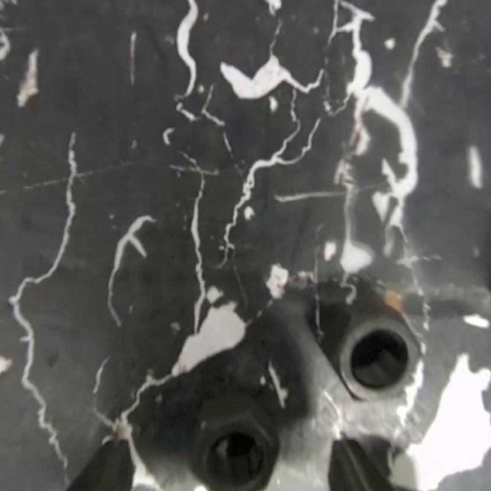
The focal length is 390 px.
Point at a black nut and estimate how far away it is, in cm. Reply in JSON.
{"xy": [237, 440], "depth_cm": 10.4}
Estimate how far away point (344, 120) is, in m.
0.10
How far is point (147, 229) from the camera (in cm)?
9.8
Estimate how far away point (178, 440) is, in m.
0.11
